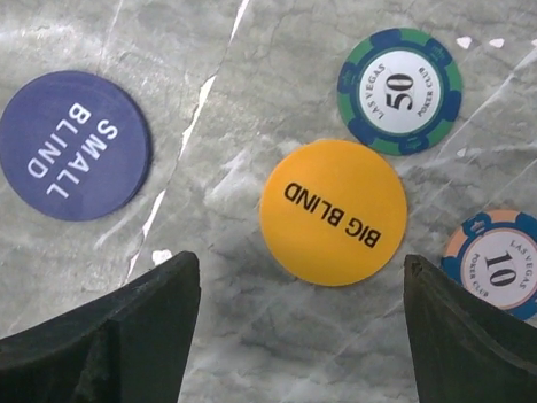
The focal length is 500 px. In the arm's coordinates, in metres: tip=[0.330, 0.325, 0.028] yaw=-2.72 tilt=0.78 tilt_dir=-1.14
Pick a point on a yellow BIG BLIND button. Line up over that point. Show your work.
Yellow BIG BLIND button: at (335, 203)
Spot straight below the gripper: (302, 254)
Error right in the picture ≈ 0.011 m
Error up in the picture ≈ 0.017 m
Picture right, in the arm's axes = (cos(yaw), sin(yaw)) = (cos(-2.72), sin(-2.72)) = (-0.912, -0.409)
Picture up, in the arm's axes = (-sin(yaw), cos(yaw)) = (0.409, -0.912)
Move = error right × picture right + error up × picture up = 0.011 × (-0.912, -0.409) + 0.017 × (0.409, -0.912) = (-0.003, -0.020) m
New position = tip + move = (0.330, 0.325) + (-0.003, -0.020) = (0.327, 0.305) m
Distance to move = √((-0.003)² + (-0.020)²) = 0.02022 m
Lined up already (within 0.02 m)? 0.02022 ≥ 0.02, so no
